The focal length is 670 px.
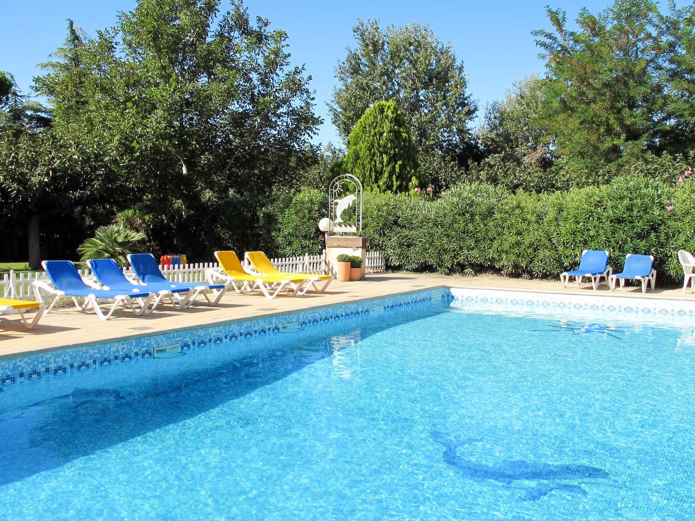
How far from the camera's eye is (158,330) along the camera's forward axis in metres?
8.35

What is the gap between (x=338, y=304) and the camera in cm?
1147

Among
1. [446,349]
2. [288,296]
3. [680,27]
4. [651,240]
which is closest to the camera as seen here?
[446,349]

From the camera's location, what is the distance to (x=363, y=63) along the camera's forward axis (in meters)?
35.9

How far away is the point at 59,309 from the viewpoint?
1022cm

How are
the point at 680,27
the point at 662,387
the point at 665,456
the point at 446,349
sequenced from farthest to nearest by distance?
the point at 680,27 → the point at 446,349 → the point at 662,387 → the point at 665,456

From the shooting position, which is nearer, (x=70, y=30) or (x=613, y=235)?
(x=613, y=235)

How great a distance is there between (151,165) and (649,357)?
1597cm

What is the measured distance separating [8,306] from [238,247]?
1305 cm

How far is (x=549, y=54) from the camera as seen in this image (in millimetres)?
28158

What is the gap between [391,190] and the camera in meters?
24.8

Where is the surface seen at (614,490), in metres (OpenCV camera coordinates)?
(1.76, 1.52, 4.40)

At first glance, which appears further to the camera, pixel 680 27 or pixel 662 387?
pixel 680 27

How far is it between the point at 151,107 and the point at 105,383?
16030mm

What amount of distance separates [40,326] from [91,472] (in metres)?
4.44

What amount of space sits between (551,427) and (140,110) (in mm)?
18466

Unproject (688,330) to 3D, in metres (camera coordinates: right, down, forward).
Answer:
(5.59, 1.15, 10.80)

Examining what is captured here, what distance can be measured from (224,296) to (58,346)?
5332mm

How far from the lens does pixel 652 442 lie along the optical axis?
534 cm

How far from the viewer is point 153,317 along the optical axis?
9.56 meters

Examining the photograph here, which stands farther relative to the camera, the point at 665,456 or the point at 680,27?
the point at 680,27

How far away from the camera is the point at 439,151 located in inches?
1378

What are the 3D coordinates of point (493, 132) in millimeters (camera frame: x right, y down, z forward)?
(8013, -7032, 35995)
